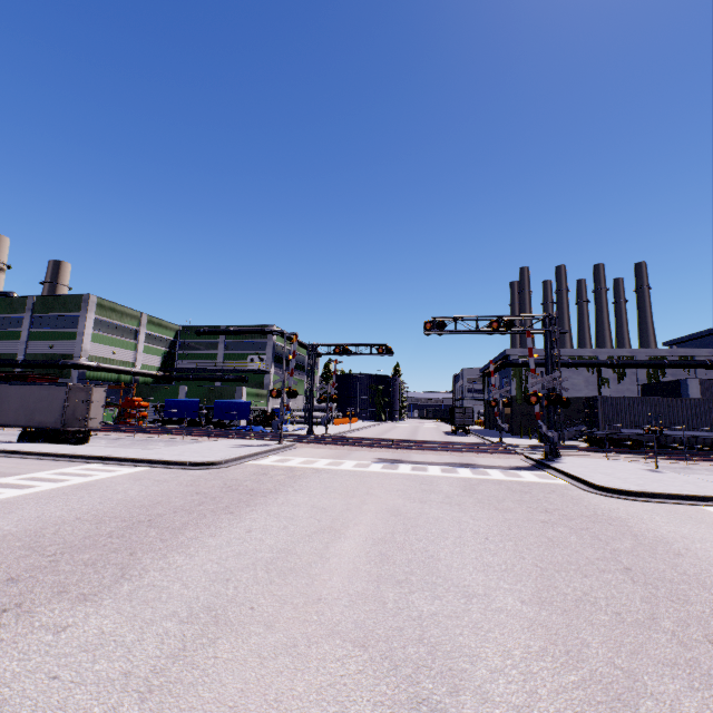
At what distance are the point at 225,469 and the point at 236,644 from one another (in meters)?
12.2

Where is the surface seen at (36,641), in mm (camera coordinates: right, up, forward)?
(-3643, -3237, 4055)

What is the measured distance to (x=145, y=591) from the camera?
5.22m

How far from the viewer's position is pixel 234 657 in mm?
3891

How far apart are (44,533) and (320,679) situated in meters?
7.15

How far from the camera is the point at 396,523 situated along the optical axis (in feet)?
28.8

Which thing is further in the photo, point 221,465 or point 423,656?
point 221,465

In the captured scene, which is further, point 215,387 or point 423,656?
point 215,387

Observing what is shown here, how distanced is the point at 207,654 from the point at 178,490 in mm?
8507

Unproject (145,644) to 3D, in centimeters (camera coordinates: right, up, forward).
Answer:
(-240, -328, 406)

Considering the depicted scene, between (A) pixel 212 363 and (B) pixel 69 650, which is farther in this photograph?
(A) pixel 212 363

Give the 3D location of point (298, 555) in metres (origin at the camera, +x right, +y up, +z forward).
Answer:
(-1.09, -3.72, 6.66)

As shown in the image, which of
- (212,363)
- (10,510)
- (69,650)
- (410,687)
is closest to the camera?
(410,687)

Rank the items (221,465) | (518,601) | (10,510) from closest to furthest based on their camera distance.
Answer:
(518,601) → (10,510) → (221,465)

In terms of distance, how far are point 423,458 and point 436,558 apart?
15.0 meters

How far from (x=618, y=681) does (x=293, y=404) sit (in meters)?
61.3

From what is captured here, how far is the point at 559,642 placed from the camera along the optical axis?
4.34 metres

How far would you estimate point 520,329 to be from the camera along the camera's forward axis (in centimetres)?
2261

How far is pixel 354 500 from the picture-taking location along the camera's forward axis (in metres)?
10.8

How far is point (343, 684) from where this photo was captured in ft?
11.7

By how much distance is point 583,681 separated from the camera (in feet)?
12.2

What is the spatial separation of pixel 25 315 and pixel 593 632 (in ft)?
192

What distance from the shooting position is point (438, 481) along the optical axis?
14.2 m
